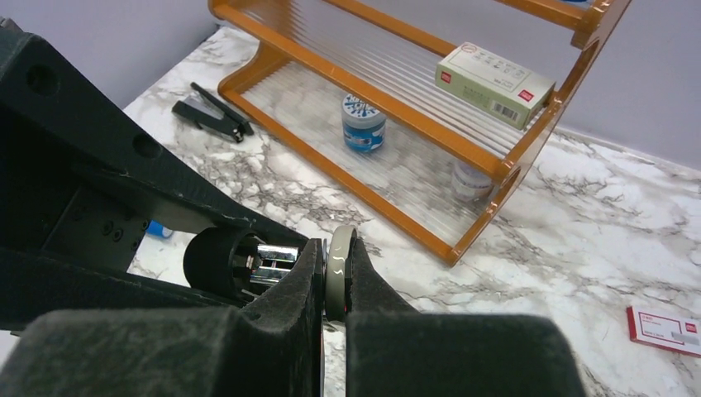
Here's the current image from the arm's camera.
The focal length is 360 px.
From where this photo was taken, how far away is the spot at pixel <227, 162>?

22.6 inches

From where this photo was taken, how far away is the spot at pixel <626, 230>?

18.8 inches

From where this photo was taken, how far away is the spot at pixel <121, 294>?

4.4 inches

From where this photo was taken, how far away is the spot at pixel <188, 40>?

30.5 inches

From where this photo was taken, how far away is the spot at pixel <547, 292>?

17.3 inches

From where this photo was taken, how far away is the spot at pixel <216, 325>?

1.3 inches

